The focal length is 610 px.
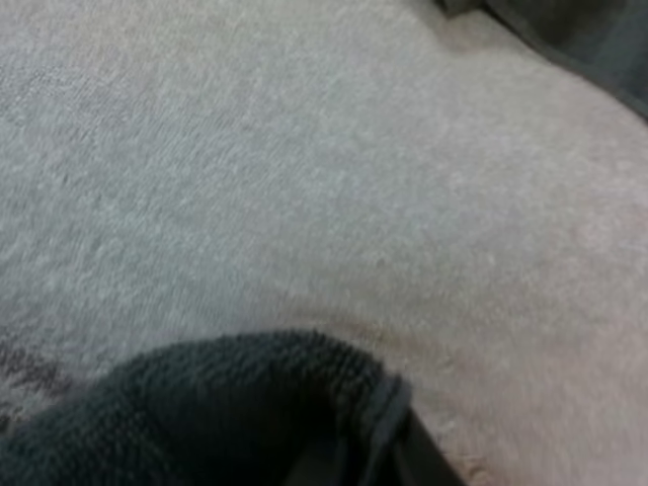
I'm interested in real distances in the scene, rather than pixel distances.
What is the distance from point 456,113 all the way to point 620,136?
10.5 cm

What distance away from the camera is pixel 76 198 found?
332 millimetres

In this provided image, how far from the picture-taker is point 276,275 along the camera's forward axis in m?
0.34

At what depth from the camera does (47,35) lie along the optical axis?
1.183ft

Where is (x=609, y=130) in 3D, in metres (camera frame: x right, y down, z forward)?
(0.175, -0.077, 0.391)

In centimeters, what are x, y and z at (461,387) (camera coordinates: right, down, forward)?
(7.0, 7.3, 33.2)

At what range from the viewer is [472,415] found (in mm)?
329

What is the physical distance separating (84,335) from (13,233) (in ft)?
0.22

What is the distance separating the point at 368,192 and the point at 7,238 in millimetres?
195

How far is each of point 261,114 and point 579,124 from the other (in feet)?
0.65

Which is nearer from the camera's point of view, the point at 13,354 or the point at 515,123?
the point at 13,354

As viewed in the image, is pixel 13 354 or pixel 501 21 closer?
pixel 13 354

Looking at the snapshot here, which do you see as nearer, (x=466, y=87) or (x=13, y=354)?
(x=13, y=354)

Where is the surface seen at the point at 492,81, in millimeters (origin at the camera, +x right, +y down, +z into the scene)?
(102, -109, 394)

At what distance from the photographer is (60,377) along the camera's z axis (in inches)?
12.02

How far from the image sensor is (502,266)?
356 millimetres

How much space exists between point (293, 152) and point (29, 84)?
0.498 ft

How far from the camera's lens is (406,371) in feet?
1.08

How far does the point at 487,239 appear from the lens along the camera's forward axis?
1.183 feet

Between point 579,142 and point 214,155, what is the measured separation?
0.737 ft

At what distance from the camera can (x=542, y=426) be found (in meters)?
0.33
